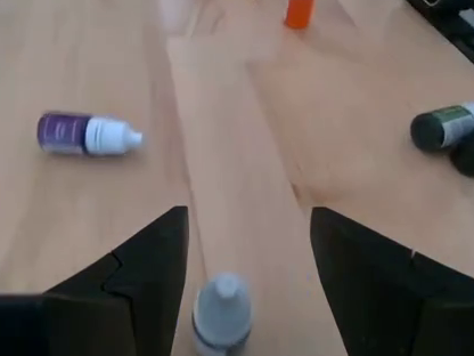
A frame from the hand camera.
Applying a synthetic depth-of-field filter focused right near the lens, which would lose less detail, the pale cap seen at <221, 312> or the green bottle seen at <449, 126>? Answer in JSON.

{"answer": "the pale cap"}

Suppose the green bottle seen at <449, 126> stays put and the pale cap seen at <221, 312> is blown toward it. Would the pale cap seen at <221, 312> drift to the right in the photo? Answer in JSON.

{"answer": "yes"}

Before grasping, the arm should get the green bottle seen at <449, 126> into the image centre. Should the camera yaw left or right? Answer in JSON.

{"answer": "right"}

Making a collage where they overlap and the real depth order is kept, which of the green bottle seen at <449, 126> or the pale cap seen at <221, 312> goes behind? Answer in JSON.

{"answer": "the green bottle"}

